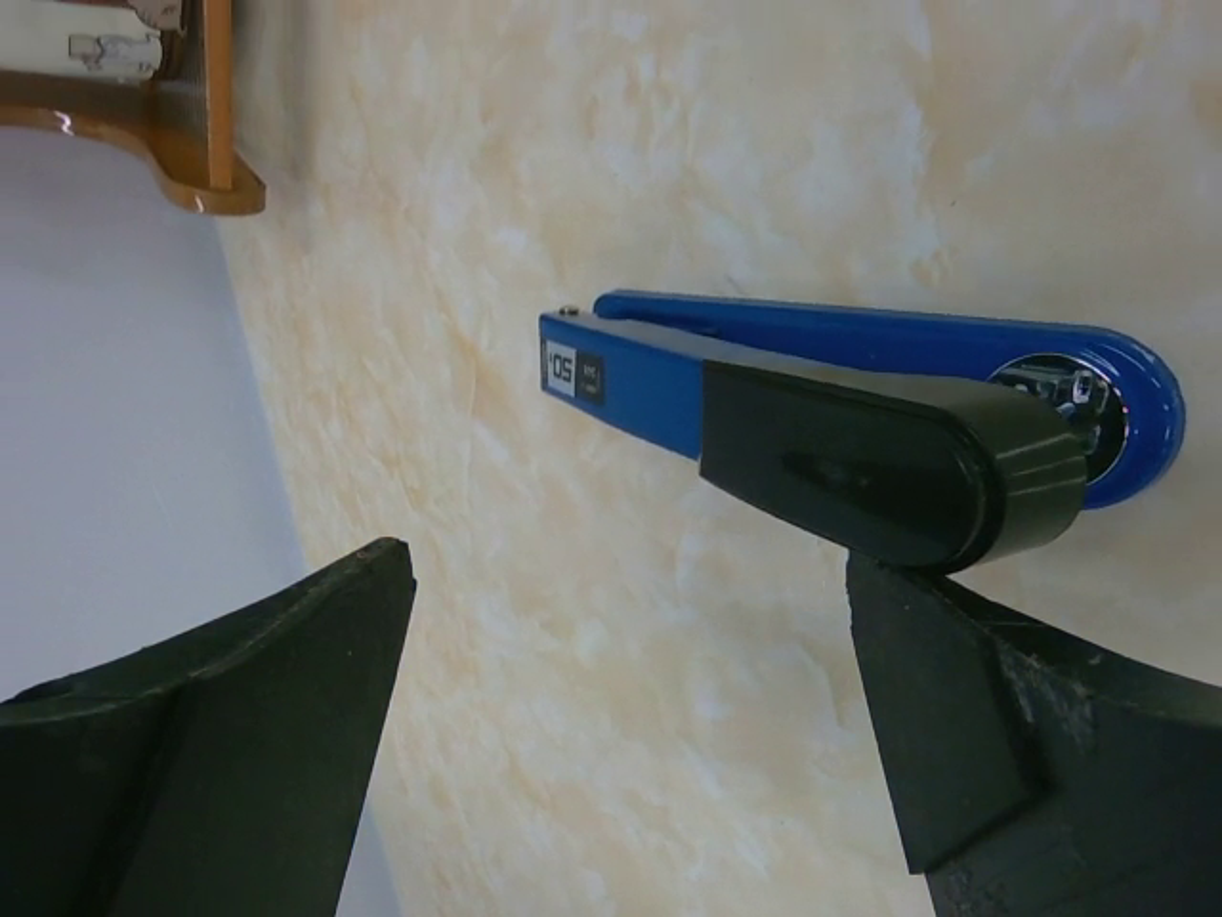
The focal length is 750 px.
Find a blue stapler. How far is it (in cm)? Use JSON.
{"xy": [940, 444], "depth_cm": 10.7}
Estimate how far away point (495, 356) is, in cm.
28.9
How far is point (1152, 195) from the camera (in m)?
0.13
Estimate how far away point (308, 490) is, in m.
0.46
